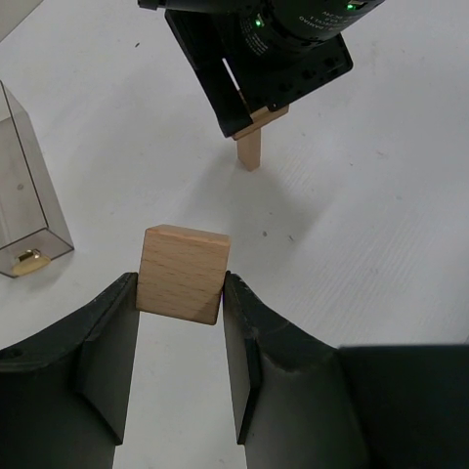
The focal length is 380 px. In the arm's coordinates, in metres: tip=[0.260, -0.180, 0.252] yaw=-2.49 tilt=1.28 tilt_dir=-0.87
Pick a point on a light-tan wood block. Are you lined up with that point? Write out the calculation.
Light-tan wood block: at (184, 259)
Spot straight below the gripper: (179, 281)
Error right in the image ~ 0.004 m
Error up in the image ~ 0.006 m
Image right, in the arm's axes = (cos(yaw), sin(yaw)) = (cos(-2.49), sin(-2.49)) = (-0.795, -0.606)
Image up, in the arm's axes = (-sin(yaw), cos(yaw)) = (0.606, -0.795)
Move = error right * image right + error up * image up = 0.004 * (-0.795, -0.606) + 0.006 * (0.606, -0.795) = (0.000, -0.007) m
Target = tip + move = (0.260, -0.180) + (0.000, -0.007) = (0.260, -0.187) m
Length of the move = sqrt(0.000**2 + (-0.007)**2) = 0.007 m
Lined up (within 0.02 m)? 0.007 < 0.02, so yes
